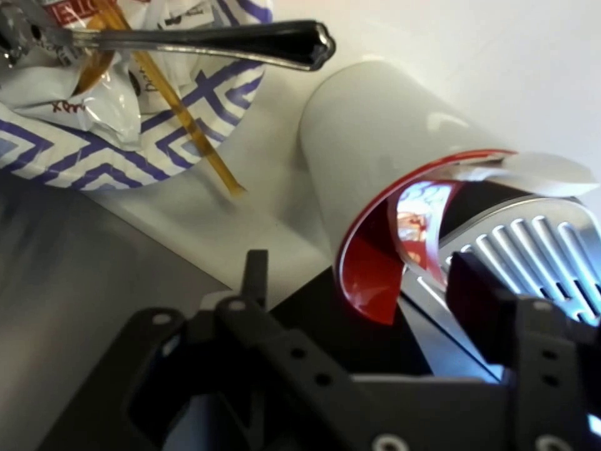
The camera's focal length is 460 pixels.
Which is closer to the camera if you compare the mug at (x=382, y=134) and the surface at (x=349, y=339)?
the mug at (x=382, y=134)
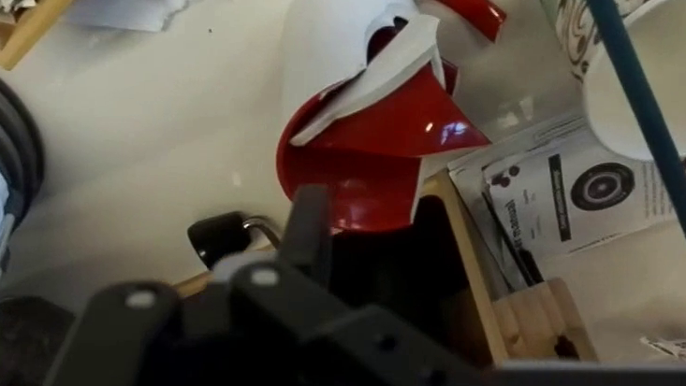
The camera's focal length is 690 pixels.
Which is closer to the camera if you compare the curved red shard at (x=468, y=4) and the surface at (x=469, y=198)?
the curved red shard at (x=468, y=4)
